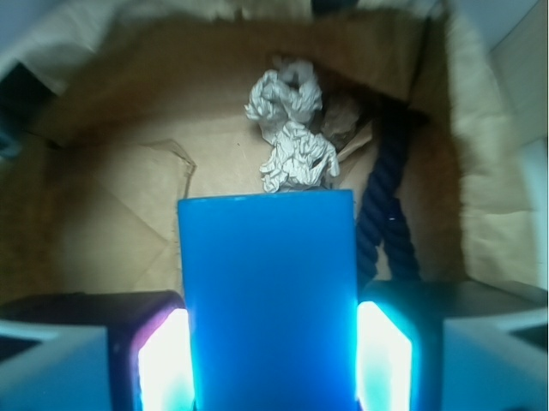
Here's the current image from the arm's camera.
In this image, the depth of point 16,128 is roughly 112 mm.
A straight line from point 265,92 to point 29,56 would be 114 mm long.
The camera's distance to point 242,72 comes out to 180 mm.
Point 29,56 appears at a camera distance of 111 mm.
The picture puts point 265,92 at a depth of 160 mm.
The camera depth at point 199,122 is 201 mm.
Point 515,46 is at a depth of 161 mm.
